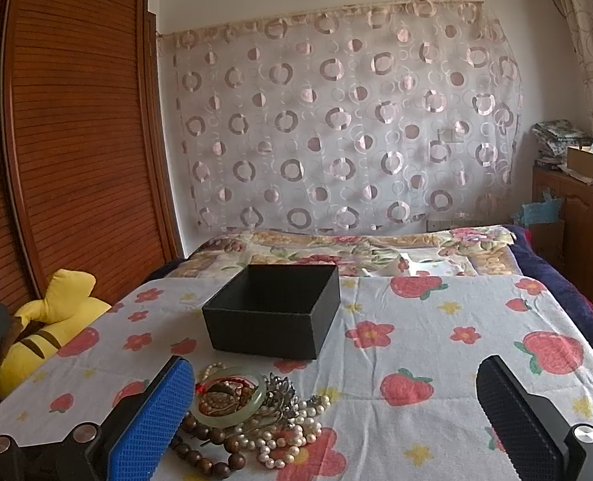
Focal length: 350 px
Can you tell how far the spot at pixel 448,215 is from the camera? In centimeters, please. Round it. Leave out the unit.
210
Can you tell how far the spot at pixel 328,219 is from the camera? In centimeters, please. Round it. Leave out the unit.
229
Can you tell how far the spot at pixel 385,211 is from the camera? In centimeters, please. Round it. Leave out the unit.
220
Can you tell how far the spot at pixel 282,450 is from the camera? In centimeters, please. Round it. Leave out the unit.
24
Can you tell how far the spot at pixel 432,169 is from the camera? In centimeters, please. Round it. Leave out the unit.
205
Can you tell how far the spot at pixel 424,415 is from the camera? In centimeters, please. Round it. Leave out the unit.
25
